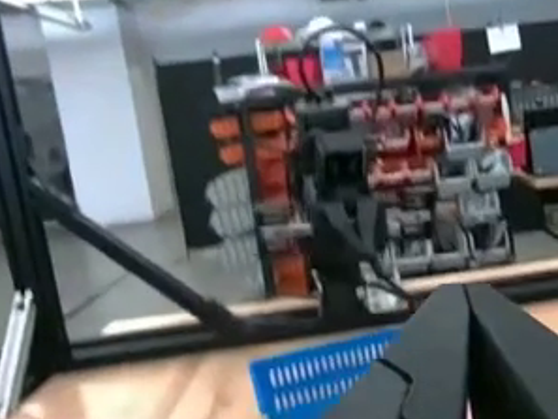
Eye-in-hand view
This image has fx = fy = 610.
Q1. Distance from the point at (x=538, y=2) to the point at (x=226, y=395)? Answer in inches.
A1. They're about 160.5 inches apart.

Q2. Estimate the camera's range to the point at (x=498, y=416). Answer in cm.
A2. Close to 7.5 centimetres.

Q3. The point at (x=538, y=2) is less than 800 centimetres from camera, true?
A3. Yes.

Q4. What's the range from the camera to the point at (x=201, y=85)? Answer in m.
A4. Roughly 3.786 metres from the viewpoint.

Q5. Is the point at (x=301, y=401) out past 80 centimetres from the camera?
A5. No.

